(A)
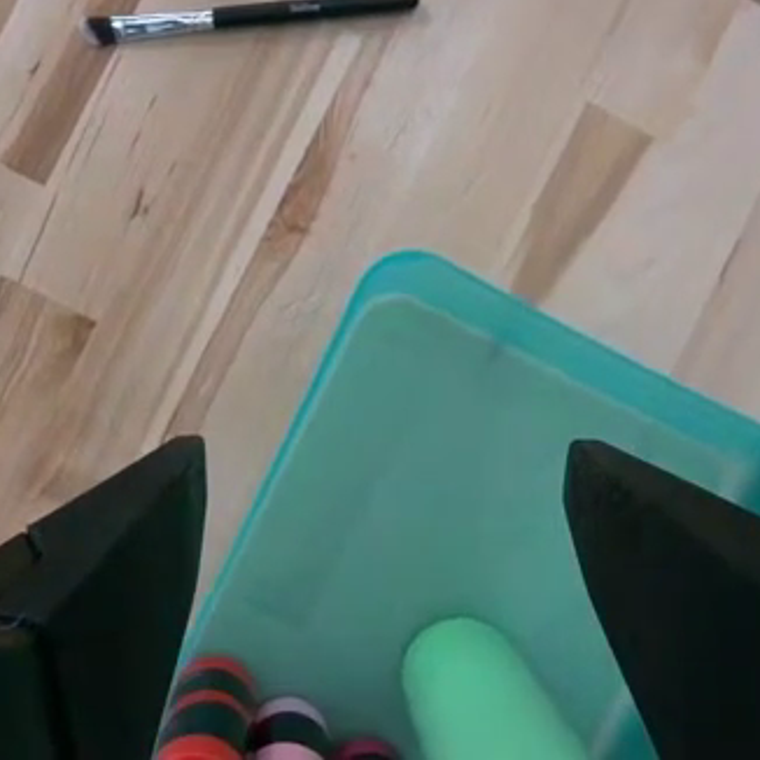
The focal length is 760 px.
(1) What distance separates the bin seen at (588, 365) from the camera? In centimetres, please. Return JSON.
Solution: {"estimate_cm": 31.1}
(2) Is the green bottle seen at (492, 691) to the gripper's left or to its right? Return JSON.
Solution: {"estimate": "right"}
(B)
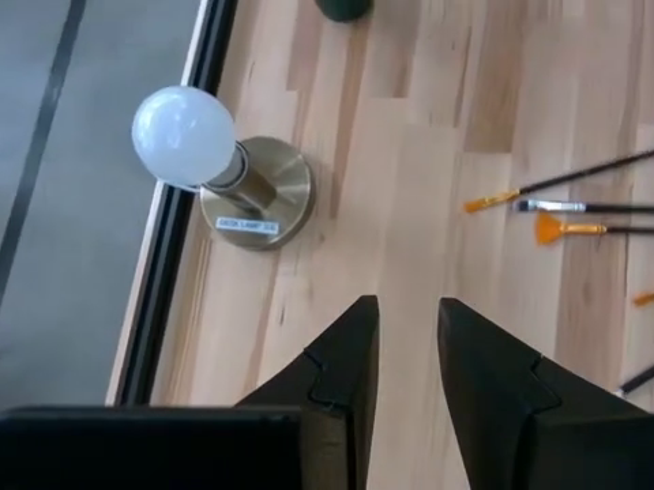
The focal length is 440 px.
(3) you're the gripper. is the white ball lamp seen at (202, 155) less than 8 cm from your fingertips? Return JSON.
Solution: {"estimate": false}
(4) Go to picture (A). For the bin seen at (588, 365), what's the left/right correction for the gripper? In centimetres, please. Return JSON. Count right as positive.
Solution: {"right_cm": 10.3}
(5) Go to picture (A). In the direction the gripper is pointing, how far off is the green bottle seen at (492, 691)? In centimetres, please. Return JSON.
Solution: {"estimate_cm": 10.1}
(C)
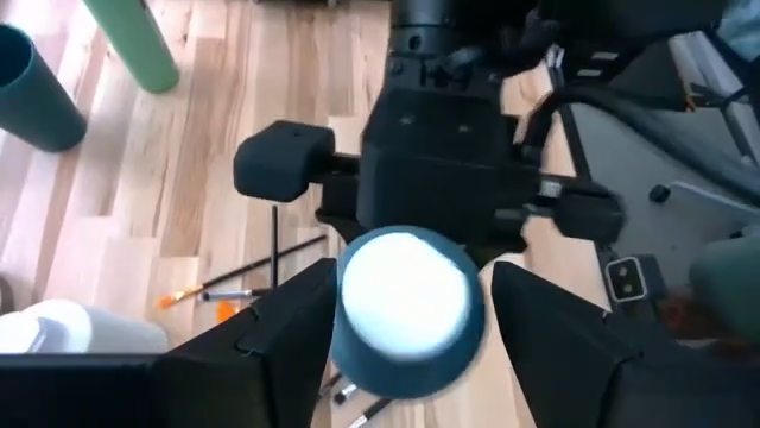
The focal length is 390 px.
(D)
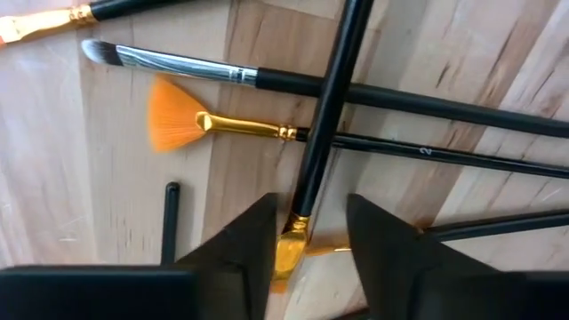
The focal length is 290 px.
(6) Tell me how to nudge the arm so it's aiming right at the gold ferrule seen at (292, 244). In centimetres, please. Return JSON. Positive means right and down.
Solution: {"right_cm": -0.8, "down_cm": 1.0}
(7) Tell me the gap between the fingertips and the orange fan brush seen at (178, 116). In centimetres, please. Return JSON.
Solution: {"estimate_cm": 5.9}
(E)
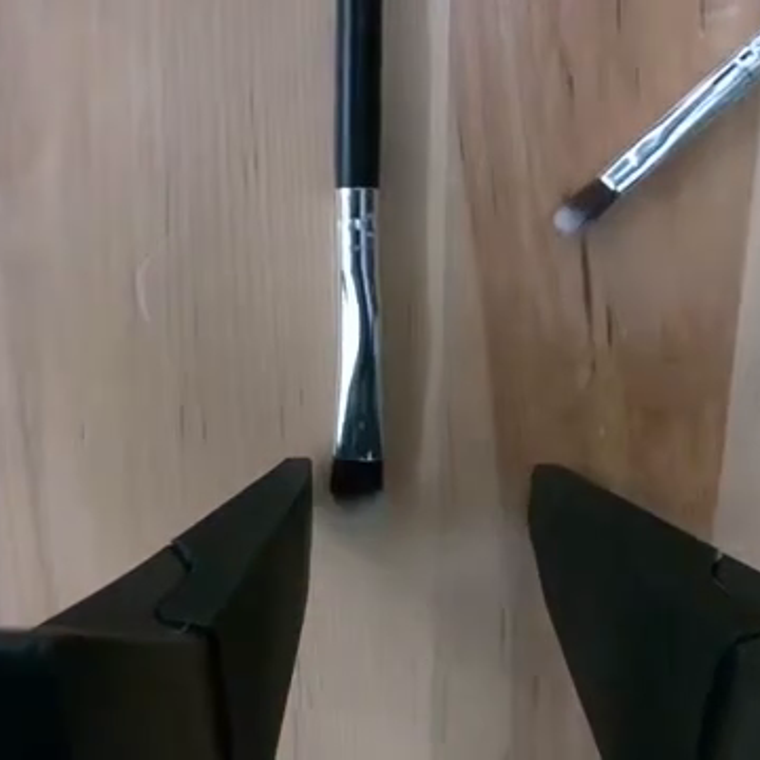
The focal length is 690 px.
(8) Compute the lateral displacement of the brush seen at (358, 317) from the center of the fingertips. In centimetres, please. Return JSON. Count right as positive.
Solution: {"right_cm": -1.1}
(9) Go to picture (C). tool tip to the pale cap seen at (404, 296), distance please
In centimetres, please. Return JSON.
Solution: {"estimate_cm": 2.8}
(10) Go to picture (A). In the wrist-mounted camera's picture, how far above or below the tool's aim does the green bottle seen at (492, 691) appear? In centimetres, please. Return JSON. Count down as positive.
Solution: {"down_cm": 13.8}
